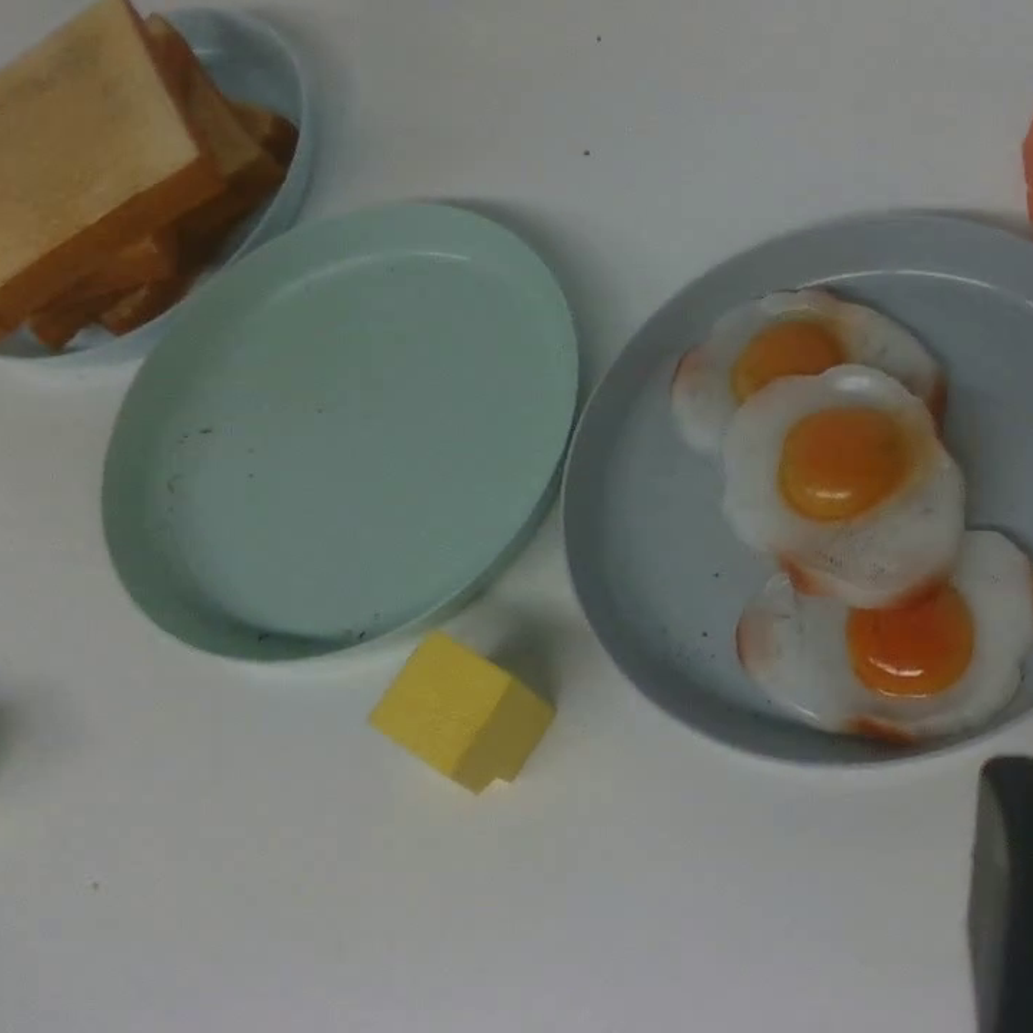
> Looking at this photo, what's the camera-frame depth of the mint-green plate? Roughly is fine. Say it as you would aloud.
forty-nine centimetres
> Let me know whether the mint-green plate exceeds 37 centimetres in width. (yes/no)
no
